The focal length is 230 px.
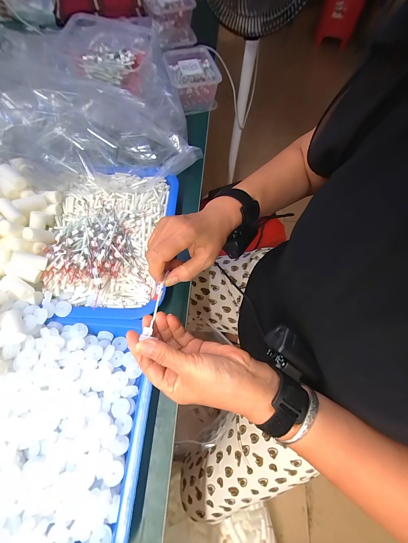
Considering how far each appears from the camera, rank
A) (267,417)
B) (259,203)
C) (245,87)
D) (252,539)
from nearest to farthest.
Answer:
1. (267,417)
2. (259,203)
3. (252,539)
4. (245,87)

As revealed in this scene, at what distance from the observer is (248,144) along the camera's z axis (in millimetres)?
1765

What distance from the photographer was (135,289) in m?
0.355

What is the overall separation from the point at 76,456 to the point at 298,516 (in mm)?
1002

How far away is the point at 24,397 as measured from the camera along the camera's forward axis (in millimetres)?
264

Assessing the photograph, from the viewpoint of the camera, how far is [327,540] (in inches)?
31.50

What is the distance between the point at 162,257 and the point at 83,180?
0.299 m

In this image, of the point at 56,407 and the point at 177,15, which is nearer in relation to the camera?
the point at 56,407

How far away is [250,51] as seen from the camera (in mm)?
685

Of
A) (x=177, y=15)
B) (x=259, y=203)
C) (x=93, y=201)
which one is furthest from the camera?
(x=177, y=15)

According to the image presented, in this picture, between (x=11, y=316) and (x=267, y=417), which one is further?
(x=11, y=316)

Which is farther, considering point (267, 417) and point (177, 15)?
point (177, 15)

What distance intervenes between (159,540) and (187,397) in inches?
6.69

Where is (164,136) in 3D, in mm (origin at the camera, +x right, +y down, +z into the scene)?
(-73, -251, 420)

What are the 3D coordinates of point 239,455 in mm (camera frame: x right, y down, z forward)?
(68, 360, 442)

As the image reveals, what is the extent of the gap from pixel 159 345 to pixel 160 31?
0.705 meters

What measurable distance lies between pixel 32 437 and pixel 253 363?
266 millimetres

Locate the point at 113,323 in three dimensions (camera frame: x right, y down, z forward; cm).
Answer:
(-12.6, 7.2, 31.5)

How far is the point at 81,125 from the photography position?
1.248ft

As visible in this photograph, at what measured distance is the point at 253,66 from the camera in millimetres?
736

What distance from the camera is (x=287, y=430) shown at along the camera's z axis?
0.214m

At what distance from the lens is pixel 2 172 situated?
0.342 m

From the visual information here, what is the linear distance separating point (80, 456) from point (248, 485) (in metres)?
0.343
